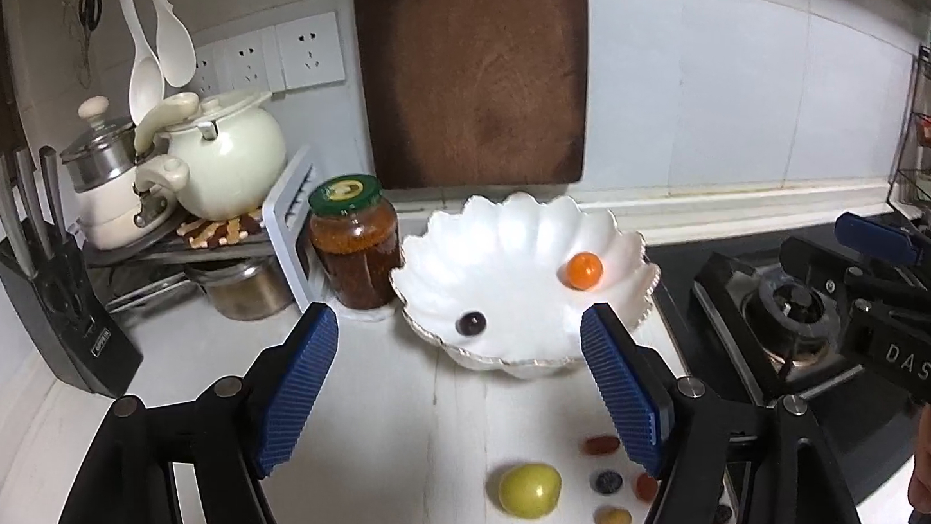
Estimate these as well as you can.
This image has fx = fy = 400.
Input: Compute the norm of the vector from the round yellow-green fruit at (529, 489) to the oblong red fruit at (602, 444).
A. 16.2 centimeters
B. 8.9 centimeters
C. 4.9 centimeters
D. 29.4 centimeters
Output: B
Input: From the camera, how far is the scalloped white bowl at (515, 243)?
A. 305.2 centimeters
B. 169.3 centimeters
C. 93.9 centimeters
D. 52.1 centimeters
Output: D
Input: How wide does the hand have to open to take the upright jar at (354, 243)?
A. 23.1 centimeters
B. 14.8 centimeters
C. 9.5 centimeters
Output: C
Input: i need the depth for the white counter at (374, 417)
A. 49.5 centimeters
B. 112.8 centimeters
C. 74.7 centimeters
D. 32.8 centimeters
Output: D
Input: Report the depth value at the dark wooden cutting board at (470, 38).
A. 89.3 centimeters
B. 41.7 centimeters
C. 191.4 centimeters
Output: B
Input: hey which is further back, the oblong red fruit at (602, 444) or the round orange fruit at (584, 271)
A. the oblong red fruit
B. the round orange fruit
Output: B
